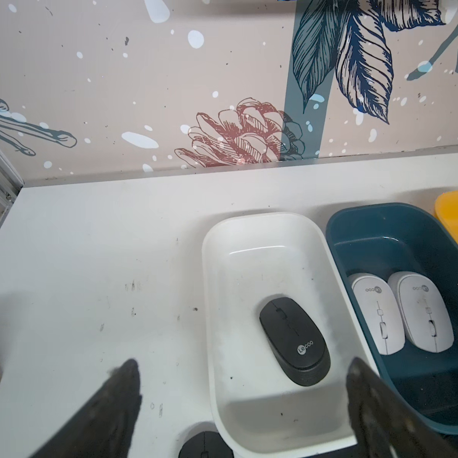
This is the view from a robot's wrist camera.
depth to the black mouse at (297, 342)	295 millimetres
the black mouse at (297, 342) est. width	59 millimetres
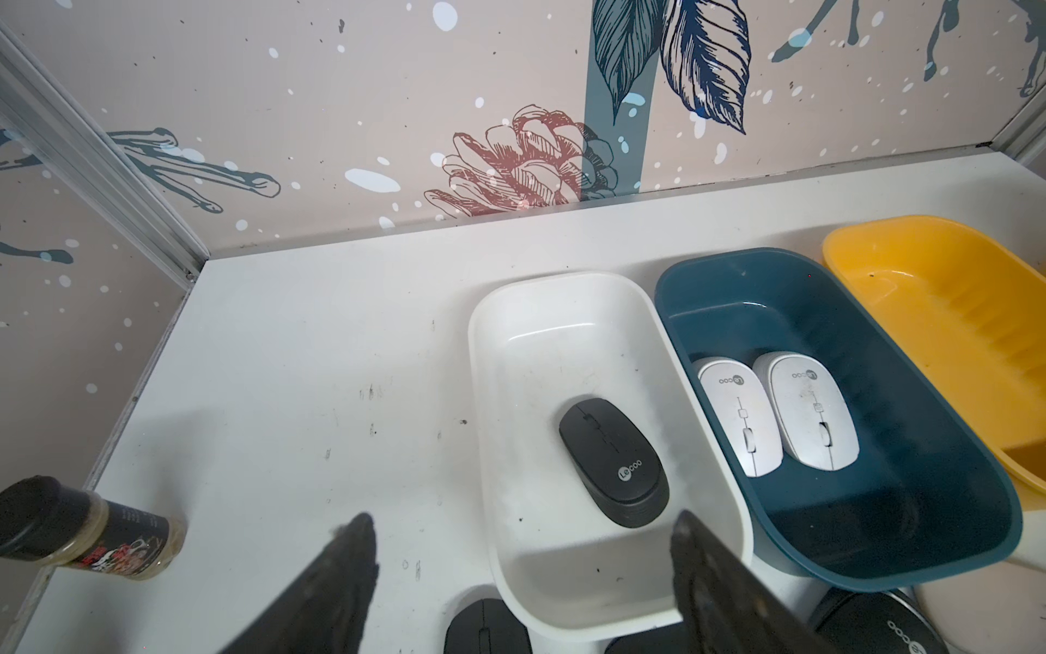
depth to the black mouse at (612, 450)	285 millimetres
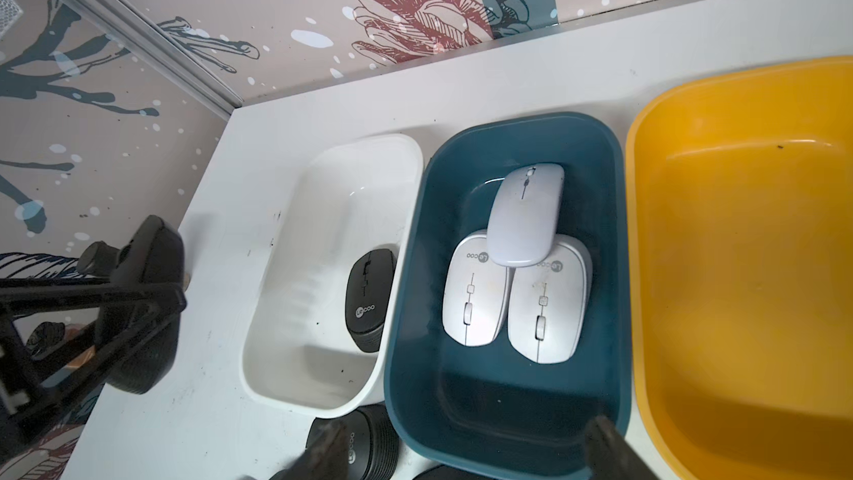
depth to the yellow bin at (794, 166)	257 millimetres
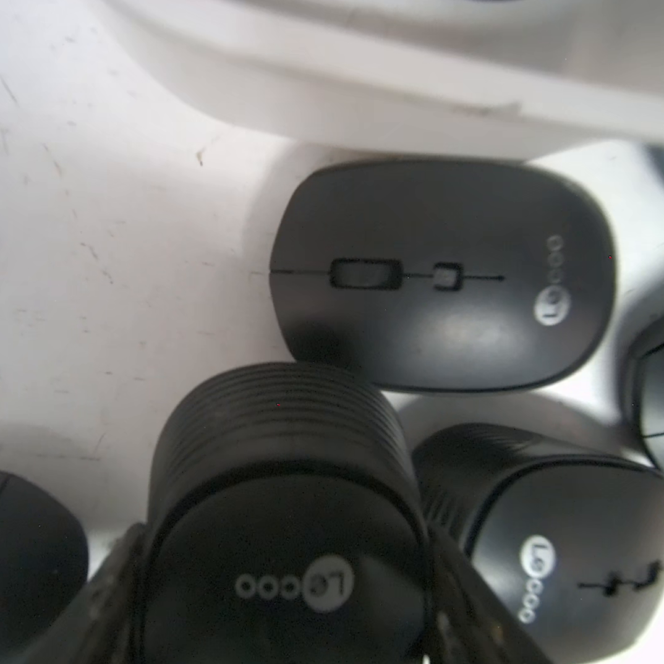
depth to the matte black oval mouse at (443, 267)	100 millimetres
